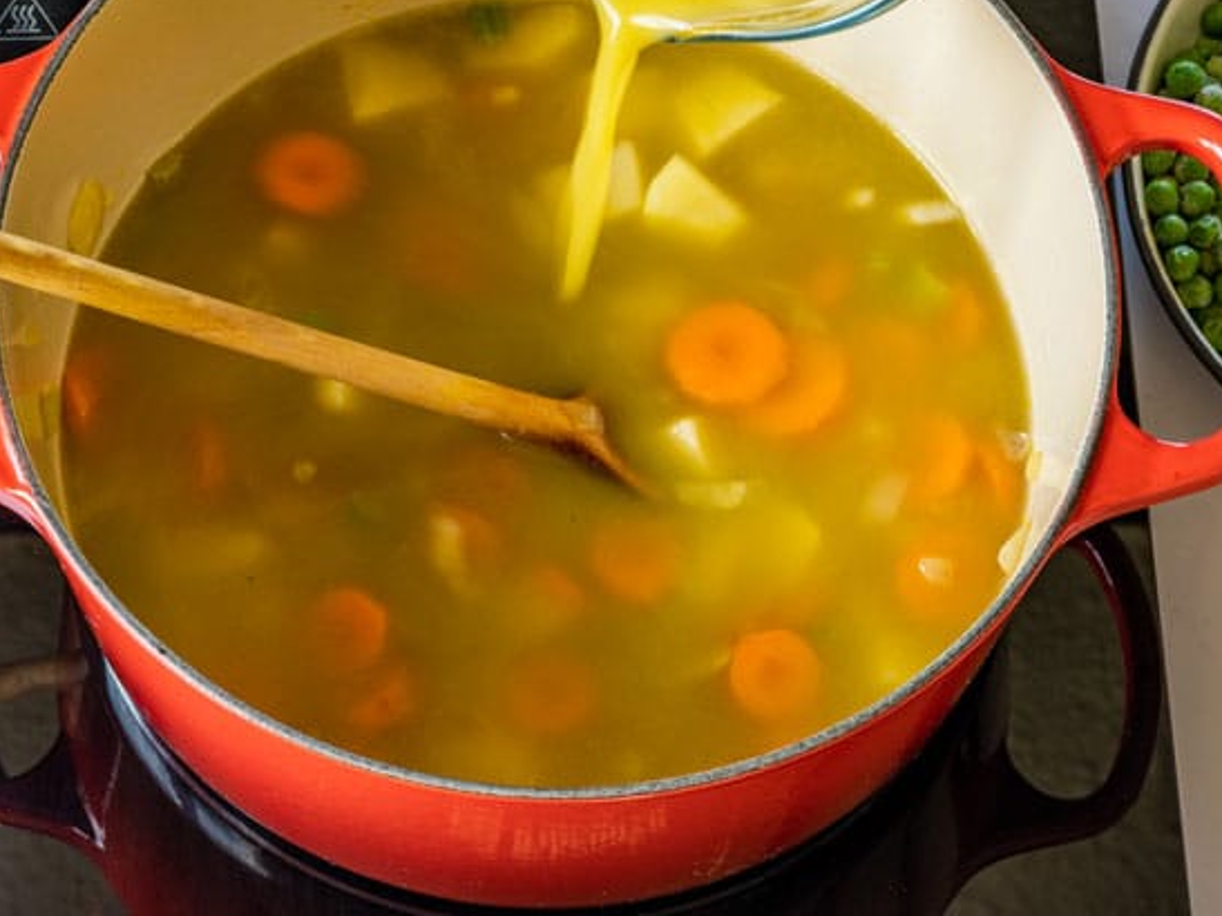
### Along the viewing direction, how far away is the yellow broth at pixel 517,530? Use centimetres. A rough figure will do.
74

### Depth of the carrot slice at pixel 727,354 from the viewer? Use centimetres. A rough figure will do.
77

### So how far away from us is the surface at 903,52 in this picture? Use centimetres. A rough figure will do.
78

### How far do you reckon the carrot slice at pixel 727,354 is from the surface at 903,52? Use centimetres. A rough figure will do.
9

